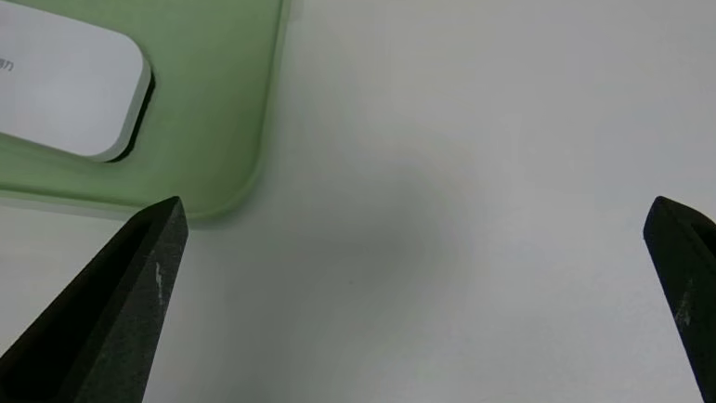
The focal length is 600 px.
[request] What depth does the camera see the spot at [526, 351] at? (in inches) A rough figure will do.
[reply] 11
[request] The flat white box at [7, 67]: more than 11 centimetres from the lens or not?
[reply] yes
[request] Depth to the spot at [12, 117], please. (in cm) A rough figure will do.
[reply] 28
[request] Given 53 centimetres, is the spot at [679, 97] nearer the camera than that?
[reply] yes
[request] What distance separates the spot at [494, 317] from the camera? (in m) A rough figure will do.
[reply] 0.28
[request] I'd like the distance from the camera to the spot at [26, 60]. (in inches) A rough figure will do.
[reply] 11
